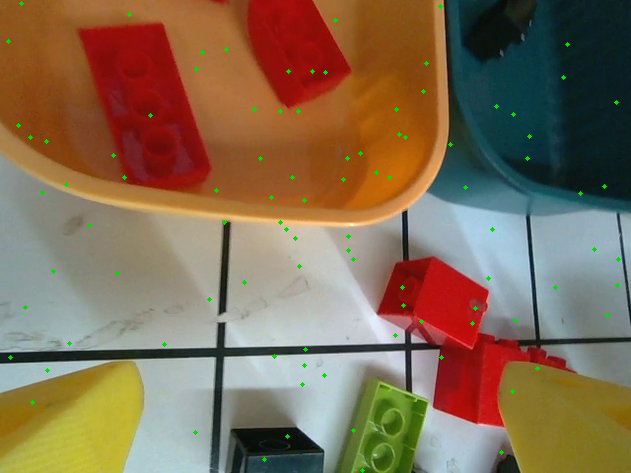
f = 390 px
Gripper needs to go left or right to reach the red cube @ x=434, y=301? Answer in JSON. {"estimate": "right"}
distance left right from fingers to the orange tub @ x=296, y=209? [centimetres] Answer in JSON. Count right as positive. {"right_cm": -0.7}
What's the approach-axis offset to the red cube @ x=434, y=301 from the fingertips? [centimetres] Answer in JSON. {"estimate_cm": 8.2}
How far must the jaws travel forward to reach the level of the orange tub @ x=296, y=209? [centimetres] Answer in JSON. {"estimate_cm": 4.7}
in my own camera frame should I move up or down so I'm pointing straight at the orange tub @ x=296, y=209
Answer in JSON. {"estimate": "up"}
